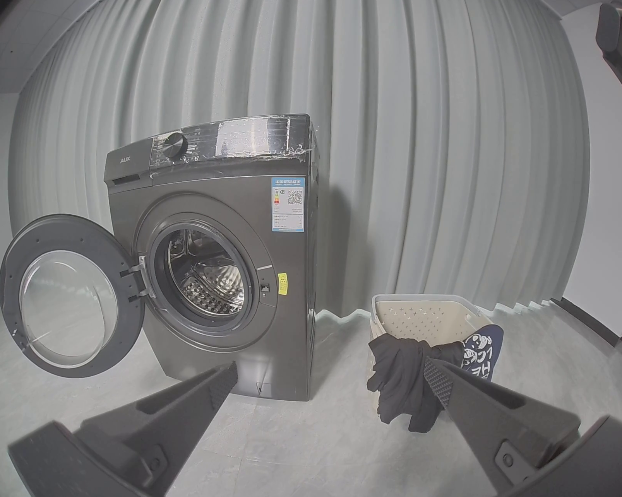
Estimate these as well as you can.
> I need to know which of the spot at (496,272) and the steel drum at pixel (206,277) is farther from the camera.
spot at (496,272)
> Hey, which is nearer the camera, the spot at (360,81) or the spot at (276,233)?
spot at (276,233)
> From the camera, how far is the spot at (419,170), in cm? Digits only.
88.7
> From this vantage point, how far off is the spot at (333,337), in cm? Digits only.
95.7
> distance from camera to the spot at (175,166), in cm? Digits only.
39.6
> If I'm looking through this camera, how far away is the spot at (299,282), in cm? Digits only.
45.3
